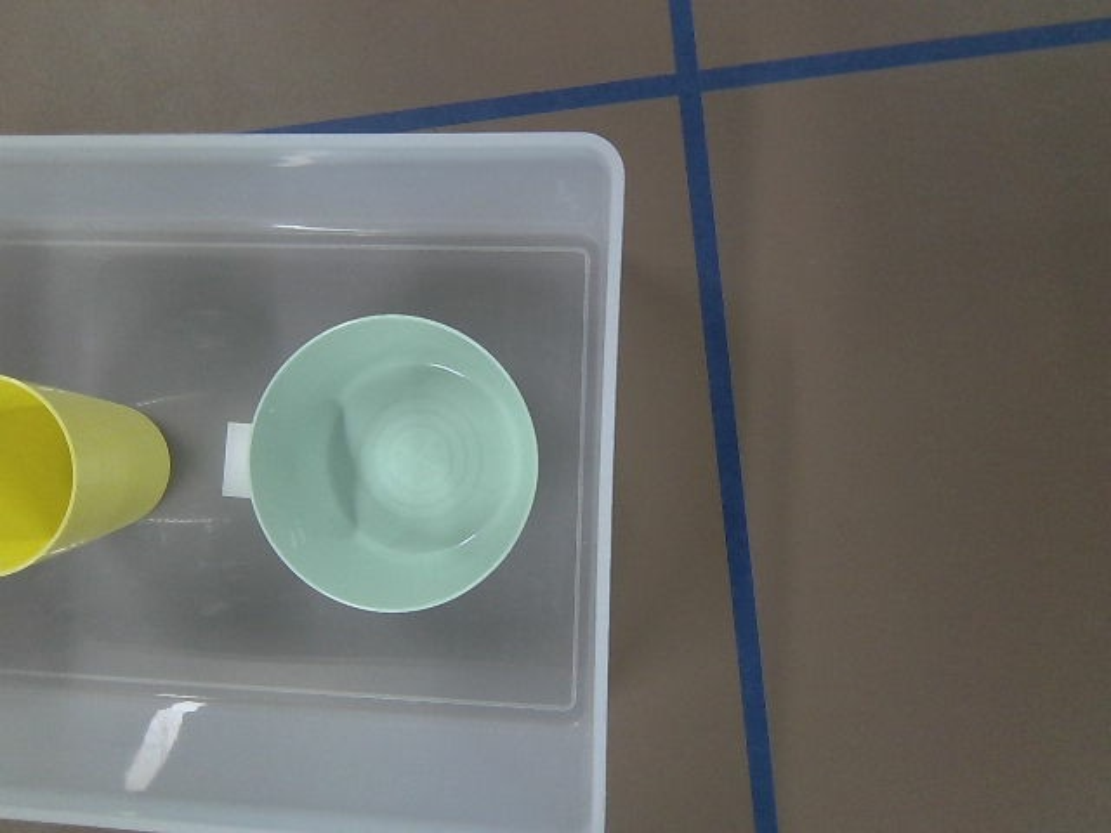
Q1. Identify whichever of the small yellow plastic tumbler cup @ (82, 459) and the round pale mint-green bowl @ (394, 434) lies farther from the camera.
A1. round pale mint-green bowl

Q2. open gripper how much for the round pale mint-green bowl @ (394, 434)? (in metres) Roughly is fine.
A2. 0.12

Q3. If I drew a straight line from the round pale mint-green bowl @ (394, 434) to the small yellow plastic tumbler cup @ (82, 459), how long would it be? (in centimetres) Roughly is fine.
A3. 12

